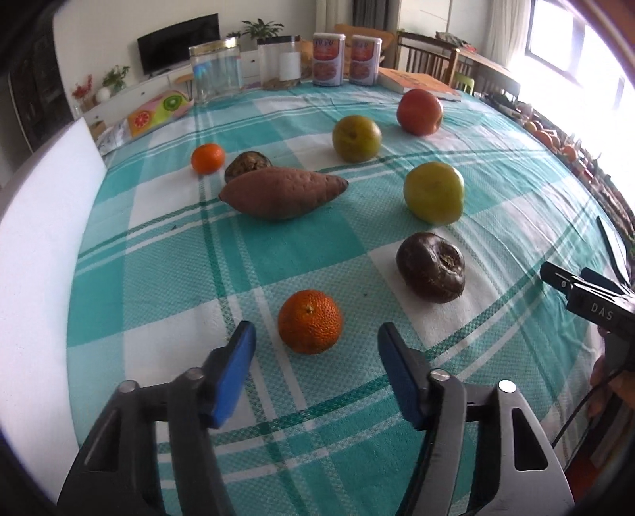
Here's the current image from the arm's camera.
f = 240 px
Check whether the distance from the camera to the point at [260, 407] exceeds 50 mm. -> yes
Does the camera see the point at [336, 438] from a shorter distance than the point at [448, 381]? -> no
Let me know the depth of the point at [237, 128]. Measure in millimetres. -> 279 mm
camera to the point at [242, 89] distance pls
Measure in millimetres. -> 359 mm
